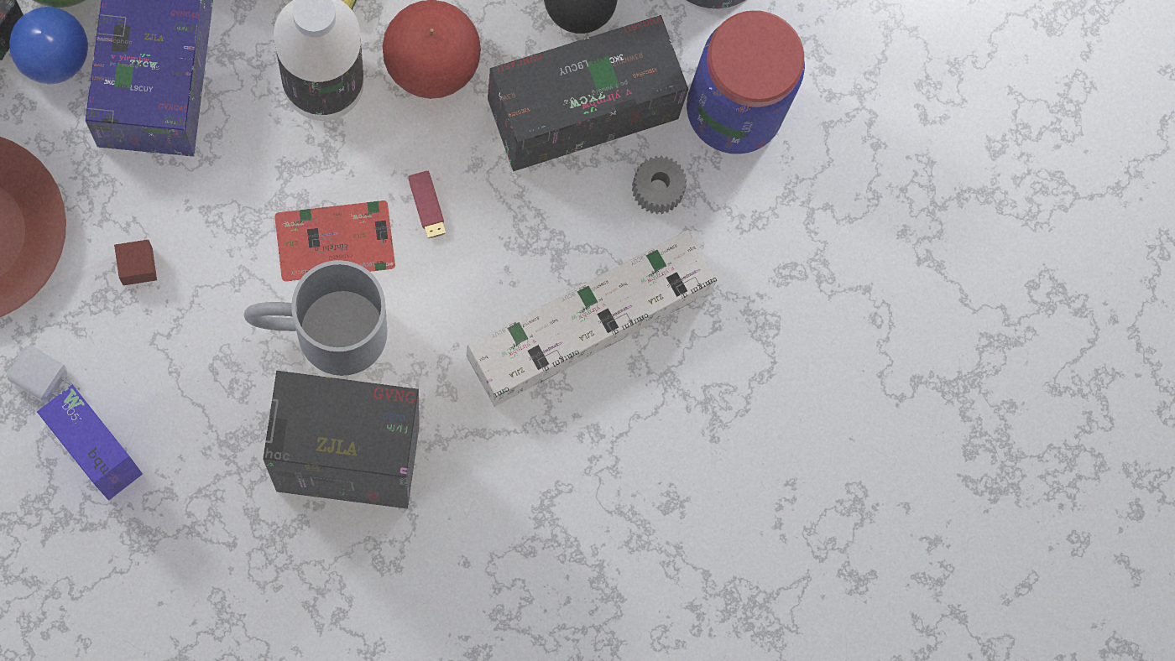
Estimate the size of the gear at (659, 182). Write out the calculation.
Actual size ≈ 4.4 cm
Endpoints: (647, 210), (670, 158)
Apparent size = √((670 - 647)² + (210 - 158)²) = 57 px
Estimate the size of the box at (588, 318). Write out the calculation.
Actual size ≈ 19.1 cm
Endpoints: (478, 377), (704, 257)
Apparent size = √((704 - 478)² + (377 - 257)²) = 256 px
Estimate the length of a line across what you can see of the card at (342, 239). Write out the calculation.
Actual size ≈ 8.6 cm
Endpoints: (278, 247), (391, 234)
Apparent size = √((391 - 278)² + (247 - 234)²) = 114 px
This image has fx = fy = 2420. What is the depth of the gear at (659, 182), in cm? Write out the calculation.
Distance from the camera = focal length × actual size / apparent size = 2420 × 4.4 / 57 = 186.8 cm
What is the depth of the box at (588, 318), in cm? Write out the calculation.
Distance from the camera = focal length × actual size / apparent size = 2420 × 19.1 / 256 = 180.6 cm
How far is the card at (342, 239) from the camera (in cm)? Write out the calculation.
Distance from the camera = focal length × actual size / apparent size = 2420 × 8.6 / 114 = 182.6 cm
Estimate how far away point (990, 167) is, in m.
1.879
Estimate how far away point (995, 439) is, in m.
1.833
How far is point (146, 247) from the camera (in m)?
1.795
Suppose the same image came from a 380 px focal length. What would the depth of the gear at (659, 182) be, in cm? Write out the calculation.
Distance from the camera = focal length × actual size / apparent size = 380 × 4.4 / 57 = 29.3 cm
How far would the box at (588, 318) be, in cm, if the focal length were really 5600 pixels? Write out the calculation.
Distance from the camera = focal length × actual size / apparent size = 5600 × 19.1 / 256 = 417.8 cm
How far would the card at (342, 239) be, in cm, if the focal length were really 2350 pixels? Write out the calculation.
Distance from the camera = focal length × actual size / apparent size = 2350 × 8.6 / 114 = 177.3 cm
